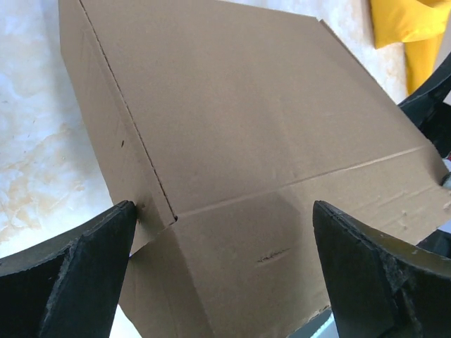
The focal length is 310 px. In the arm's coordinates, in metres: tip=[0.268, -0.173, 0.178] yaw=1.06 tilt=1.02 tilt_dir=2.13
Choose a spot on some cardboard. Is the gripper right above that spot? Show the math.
Cardboard: pixel (244, 123)
Where the gripper would land: (224, 208)
Offset right in the picture ≈ 0.021 m
Offset up in the picture ≈ 0.044 m
Picture right, in the arm's axes = (cos(yaw), sin(yaw)) = (cos(1.06), sin(1.06)) = (0.489, 0.872)
Picture up, in the arm's axes = (-sin(yaw), cos(yaw)) = (-0.872, 0.489)
Move = offset right × picture right + offset up × picture up = 0.021 × (0.489, 0.872) + 0.044 × (-0.872, 0.489) = (-0.028, 0.040) m
Target = tip + move = (0.268, -0.173) + (-0.028, 0.040) = (0.240, -0.133) m
Distance to move = √((-0.028)² + 0.040²) = 0.049 m
Lined up (within 0.02 m)? 0.049 ≥ 0.02, so no
